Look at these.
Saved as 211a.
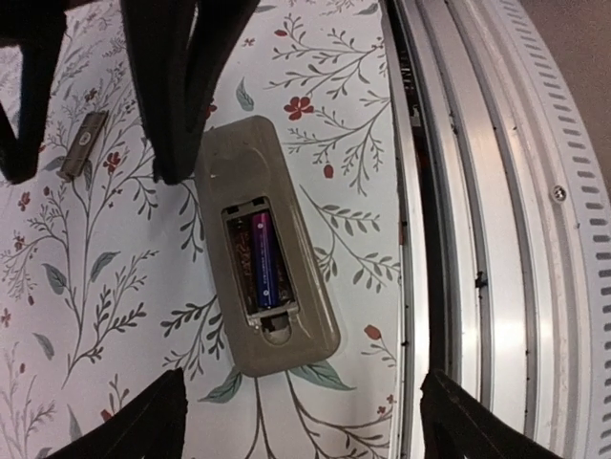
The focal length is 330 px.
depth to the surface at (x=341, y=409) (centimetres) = 14
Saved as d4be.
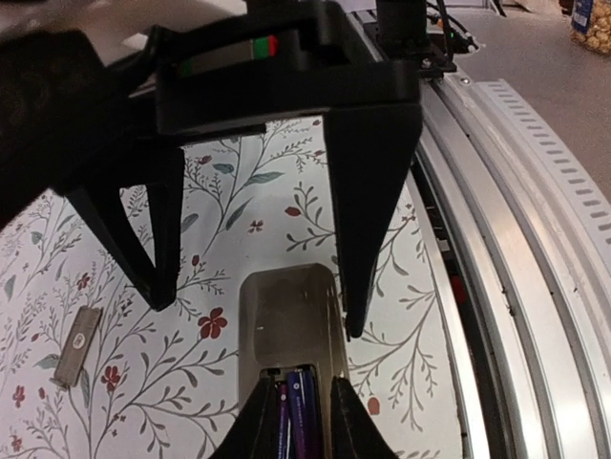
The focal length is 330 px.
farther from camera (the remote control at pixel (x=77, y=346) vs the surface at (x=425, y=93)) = surface at (x=425, y=93)
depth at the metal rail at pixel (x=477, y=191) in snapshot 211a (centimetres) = 16
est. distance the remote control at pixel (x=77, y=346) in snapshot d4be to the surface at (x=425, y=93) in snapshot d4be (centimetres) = 35
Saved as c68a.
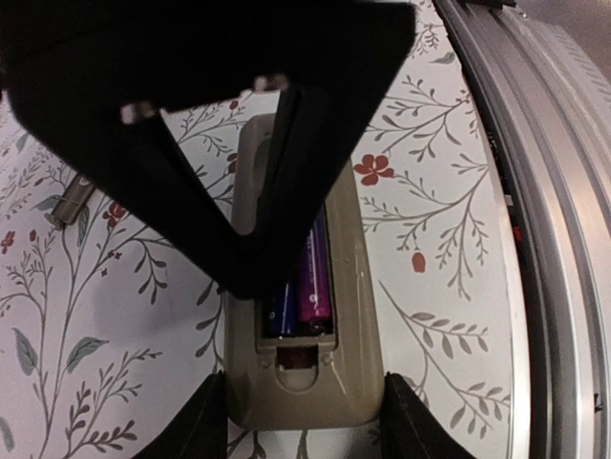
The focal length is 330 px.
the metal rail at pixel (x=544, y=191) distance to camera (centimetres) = 13
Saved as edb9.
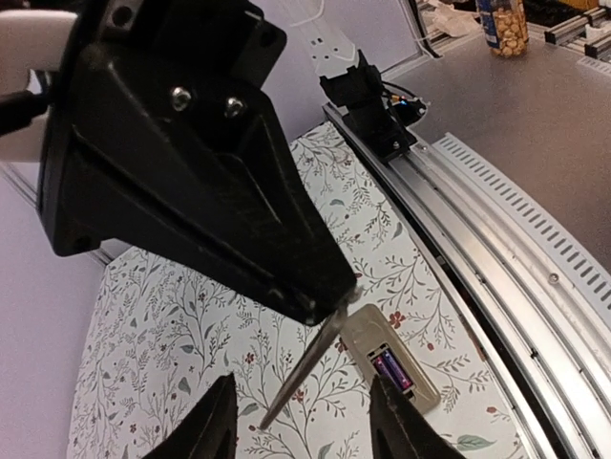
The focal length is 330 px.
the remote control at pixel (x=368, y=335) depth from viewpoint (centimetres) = 30
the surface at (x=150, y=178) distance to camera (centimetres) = 7
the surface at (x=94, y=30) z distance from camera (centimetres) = 6
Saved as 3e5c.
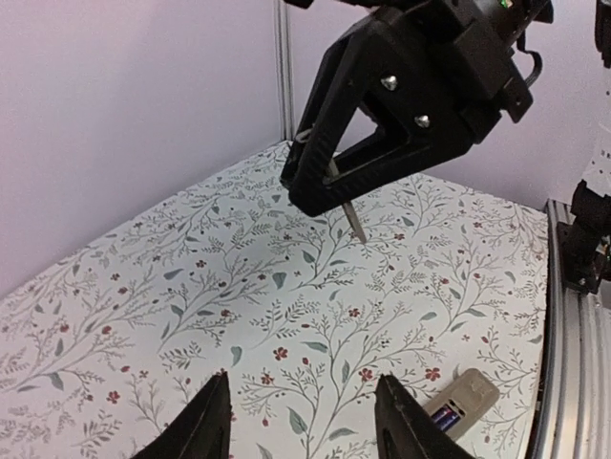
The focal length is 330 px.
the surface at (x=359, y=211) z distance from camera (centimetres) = 58
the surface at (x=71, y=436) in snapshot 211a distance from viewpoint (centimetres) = 14
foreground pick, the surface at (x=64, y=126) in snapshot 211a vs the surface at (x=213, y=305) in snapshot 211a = surface at (x=213, y=305) in snapshot 211a
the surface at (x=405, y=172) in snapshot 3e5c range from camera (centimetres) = 13
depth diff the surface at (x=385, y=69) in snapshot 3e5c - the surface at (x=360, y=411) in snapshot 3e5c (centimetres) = -17
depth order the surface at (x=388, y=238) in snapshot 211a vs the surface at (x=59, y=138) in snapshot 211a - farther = surface at (x=59, y=138) in snapshot 211a
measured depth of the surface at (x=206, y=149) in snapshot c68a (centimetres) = 16
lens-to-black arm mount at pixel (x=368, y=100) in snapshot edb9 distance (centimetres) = 49
